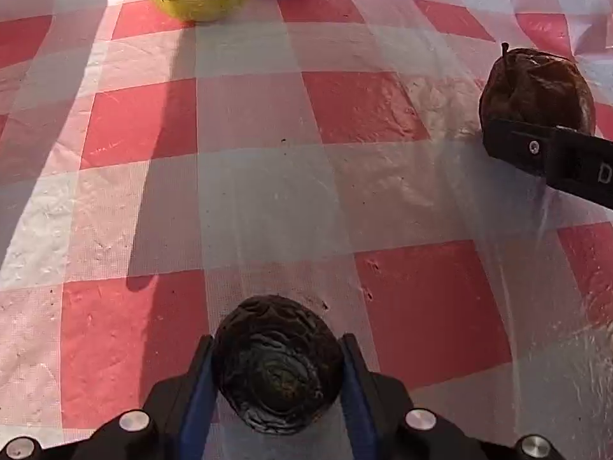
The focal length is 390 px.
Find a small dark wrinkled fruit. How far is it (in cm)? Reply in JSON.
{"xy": [279, 374], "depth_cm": 10.4}
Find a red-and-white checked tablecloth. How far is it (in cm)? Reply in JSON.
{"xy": [345, 189], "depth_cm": 16.4}
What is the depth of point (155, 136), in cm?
17.2
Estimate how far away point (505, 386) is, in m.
0.128
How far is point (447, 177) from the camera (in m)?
0.172
